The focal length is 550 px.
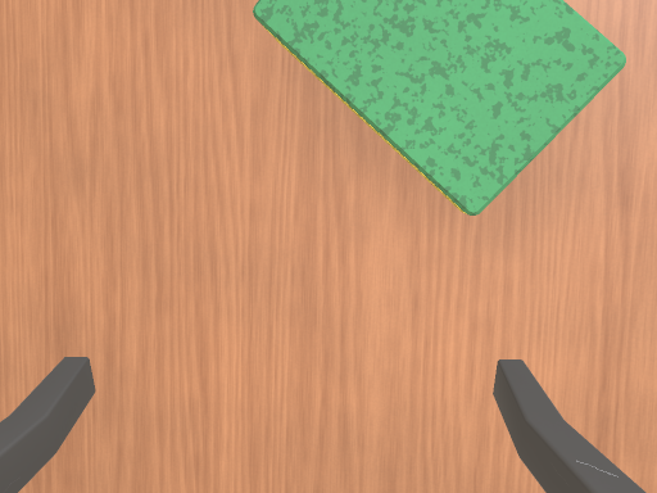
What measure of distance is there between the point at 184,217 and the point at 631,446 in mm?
168

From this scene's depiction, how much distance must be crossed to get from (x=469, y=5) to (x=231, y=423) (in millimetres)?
157

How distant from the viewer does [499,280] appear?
179mm

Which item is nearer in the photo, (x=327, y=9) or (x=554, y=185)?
(x=327, y=9)

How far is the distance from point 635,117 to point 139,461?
0.21 meters

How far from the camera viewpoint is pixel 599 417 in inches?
6.97

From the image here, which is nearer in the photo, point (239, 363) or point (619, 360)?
point (619, 360)

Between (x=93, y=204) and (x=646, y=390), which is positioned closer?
(x=646, y=390)

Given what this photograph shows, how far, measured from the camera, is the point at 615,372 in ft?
0.57

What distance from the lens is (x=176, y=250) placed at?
0.20 meters

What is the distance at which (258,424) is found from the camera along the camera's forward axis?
0.650 feet

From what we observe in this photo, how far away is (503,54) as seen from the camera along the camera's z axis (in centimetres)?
14.4

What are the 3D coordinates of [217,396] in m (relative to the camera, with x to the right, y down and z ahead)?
(-0.040, 0.054, 0.200)

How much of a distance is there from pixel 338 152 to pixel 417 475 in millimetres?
114

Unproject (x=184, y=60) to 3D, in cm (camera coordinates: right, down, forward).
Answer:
(-5.0, -6.5, 19.1)

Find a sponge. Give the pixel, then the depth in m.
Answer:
[452,78], 0.147 m

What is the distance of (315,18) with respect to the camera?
0.15m

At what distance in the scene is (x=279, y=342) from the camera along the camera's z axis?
0.637 ft
